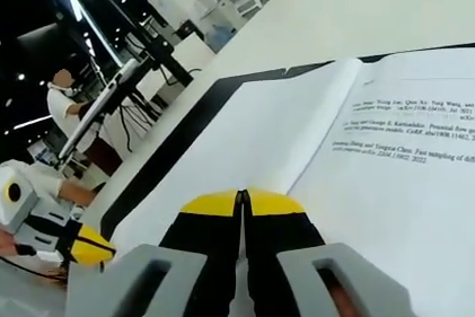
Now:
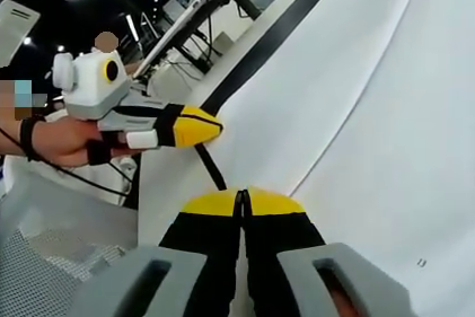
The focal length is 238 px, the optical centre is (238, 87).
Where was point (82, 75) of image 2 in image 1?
out of view
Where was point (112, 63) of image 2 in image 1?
[14, 186]
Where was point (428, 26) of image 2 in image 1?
hidden
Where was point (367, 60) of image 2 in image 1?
hidden
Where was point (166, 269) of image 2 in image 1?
on the gripper
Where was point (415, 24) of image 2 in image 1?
hidden
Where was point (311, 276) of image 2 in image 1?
on the gripper
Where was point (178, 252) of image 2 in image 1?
on the gripper
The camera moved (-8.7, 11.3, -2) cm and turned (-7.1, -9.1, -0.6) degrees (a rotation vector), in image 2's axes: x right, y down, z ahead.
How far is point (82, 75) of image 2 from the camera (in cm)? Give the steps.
In image 1: out of view, so can't triangulate
Estimated depth ≈ 20.9 cm
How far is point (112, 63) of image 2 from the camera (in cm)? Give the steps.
In image 1: (14, 186)
Lens distortion: too large to triangulate
Estimated depth ≈ 23.5 cm
